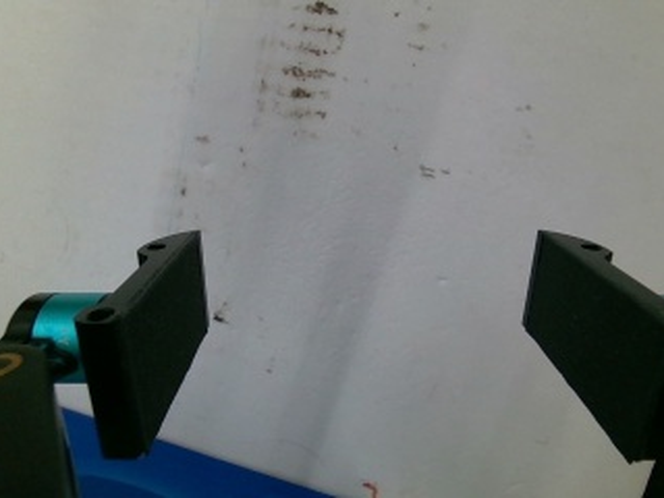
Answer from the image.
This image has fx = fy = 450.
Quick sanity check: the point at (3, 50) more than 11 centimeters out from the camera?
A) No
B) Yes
B
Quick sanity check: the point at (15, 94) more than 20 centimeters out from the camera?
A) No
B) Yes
B
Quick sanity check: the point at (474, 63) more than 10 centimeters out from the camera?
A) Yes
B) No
A
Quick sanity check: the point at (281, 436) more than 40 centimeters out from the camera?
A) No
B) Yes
A
